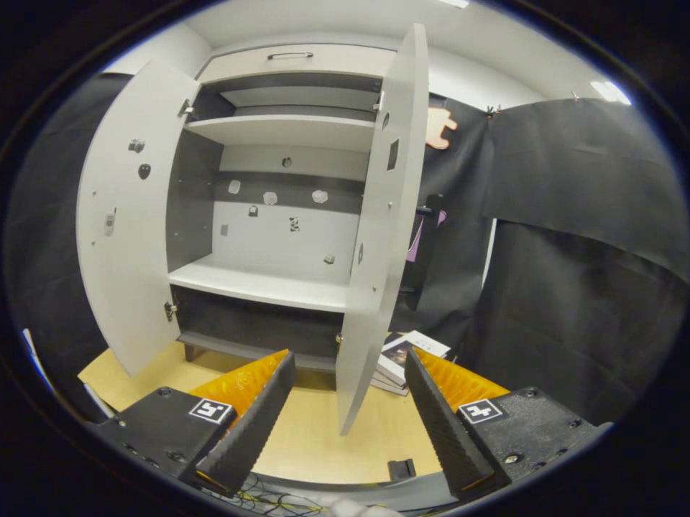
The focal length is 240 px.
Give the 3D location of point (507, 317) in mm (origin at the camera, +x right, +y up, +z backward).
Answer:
(696, -281, -778)

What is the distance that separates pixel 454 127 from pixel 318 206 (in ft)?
2.702

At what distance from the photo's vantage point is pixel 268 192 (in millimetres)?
664

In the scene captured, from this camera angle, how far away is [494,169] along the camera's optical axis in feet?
2.771

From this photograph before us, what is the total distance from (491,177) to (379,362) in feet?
3.394

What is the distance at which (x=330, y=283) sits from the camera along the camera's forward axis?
0.679 metres

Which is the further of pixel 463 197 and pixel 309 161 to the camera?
pixel 463 197

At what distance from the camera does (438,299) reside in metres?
1.087

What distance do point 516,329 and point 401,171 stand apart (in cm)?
94.0

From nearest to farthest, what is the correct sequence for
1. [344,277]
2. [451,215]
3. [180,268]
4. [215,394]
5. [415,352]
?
[215,394], [415,352], [180,268], [344,277], [451,215]

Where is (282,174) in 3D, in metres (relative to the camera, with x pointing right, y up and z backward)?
(-0.195, 0.295, -0.650)

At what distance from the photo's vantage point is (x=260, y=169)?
640 mm

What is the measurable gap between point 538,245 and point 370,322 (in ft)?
2.724

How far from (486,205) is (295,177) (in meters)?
0.867

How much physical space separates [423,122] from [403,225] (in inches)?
4.72

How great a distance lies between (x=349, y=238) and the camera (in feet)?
2.362

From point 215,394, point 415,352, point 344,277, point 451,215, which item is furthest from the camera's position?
point 451,215

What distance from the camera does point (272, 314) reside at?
75.1 cm

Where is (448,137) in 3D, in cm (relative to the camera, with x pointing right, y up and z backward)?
(47.9, 64.7, -85.7)

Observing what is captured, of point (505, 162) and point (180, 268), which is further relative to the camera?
point (505, 162)

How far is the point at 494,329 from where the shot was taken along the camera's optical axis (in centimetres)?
83.2

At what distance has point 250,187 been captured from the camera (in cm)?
65.5

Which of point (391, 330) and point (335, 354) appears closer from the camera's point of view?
point (335, 354)
